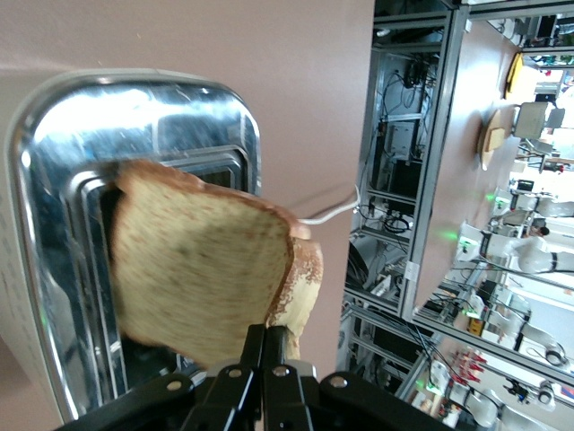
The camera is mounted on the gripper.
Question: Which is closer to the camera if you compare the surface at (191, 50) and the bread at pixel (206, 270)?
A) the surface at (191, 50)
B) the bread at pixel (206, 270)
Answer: B

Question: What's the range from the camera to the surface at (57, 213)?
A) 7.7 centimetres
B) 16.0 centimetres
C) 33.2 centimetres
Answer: B

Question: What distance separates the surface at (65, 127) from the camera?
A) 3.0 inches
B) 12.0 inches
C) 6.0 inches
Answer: C

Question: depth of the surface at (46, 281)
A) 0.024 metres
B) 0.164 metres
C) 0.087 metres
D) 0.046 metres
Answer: B

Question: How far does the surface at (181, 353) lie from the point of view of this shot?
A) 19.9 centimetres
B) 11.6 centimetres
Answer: A

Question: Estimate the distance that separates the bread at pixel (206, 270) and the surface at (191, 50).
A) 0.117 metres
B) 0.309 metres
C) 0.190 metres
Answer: B

